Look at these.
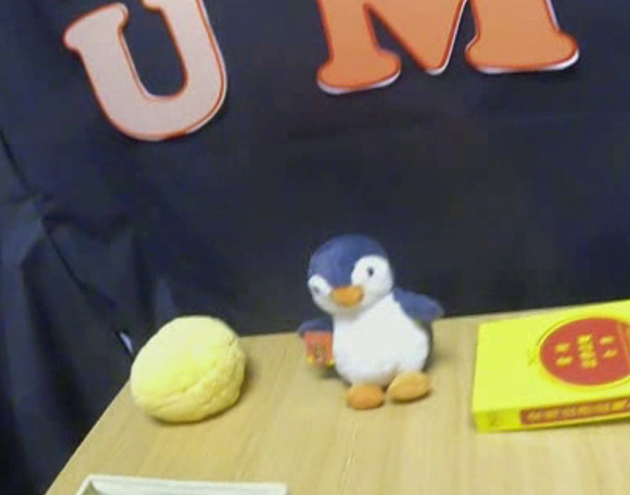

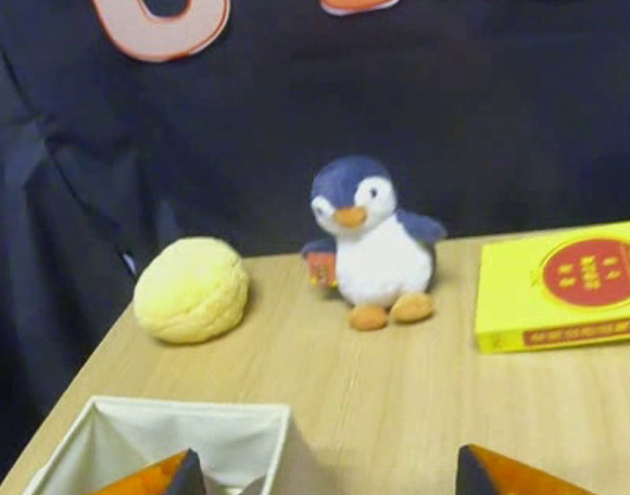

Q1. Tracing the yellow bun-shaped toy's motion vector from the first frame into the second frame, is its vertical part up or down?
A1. Up.

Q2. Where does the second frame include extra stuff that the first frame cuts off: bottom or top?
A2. Bottom.

